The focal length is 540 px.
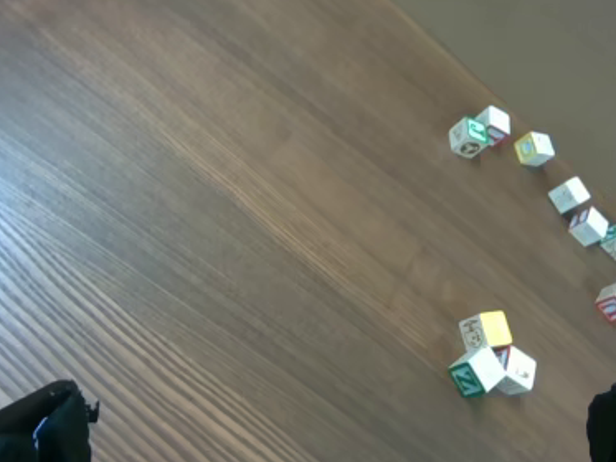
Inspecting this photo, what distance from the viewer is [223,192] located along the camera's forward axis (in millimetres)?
439

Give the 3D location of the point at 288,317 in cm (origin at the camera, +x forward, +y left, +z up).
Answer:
(41.6, 1.4, -6.6)

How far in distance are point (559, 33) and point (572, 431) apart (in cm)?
42.8

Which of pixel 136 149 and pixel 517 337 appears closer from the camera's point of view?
pixel 136 149

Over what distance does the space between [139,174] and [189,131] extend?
0.198 feet

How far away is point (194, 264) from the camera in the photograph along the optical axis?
1.321ft

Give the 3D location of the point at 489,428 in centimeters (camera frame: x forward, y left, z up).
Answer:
(45.1, -15.6, -16.9)

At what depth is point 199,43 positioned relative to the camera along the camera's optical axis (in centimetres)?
49.3

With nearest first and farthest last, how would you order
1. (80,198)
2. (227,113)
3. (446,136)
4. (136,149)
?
(80,198) → (136,149) → (227,113) → (446,136)

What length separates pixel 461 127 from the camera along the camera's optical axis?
1.896 ft

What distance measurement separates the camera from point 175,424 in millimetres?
352

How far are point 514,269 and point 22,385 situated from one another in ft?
1.453

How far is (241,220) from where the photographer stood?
1.427ft

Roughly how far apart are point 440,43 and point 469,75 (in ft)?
0.179

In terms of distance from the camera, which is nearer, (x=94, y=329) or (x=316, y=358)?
(x=94, y=329)

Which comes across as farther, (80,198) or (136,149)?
(136,149)

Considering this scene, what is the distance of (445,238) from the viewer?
521mm

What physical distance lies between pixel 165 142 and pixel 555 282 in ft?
1.387

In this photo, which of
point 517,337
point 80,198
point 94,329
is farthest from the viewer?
point 517,337

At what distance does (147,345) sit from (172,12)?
0.306m

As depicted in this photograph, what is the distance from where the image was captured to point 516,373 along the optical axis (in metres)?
0.450

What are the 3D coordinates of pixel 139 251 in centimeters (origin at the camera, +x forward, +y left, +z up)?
(38.9, 11.8, -1.4)

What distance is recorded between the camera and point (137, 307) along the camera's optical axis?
37.2 cm
